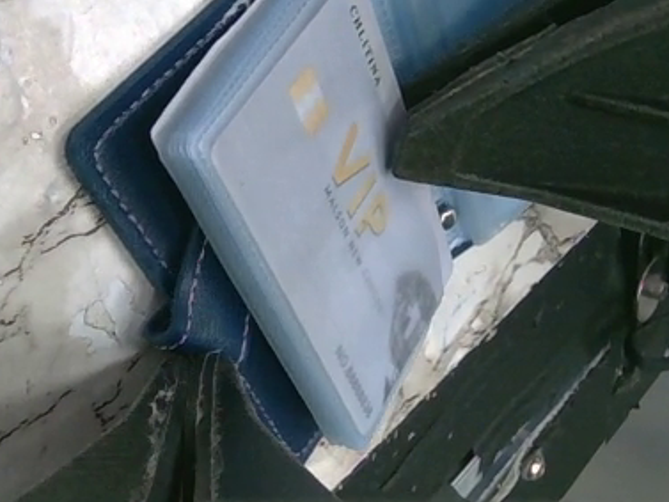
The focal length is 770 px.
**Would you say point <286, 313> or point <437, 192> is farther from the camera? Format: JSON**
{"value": "point <437, 192>"}

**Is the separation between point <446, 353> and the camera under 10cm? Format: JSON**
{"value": false}

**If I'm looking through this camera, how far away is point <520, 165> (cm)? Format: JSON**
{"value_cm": 16.3}

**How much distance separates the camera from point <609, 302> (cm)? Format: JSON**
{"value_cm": 33.5}

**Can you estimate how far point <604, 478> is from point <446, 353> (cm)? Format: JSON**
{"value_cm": 19.1}

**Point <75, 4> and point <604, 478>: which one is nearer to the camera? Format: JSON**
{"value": "point <75, 4>"}

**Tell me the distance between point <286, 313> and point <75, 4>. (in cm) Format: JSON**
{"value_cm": 6.6}

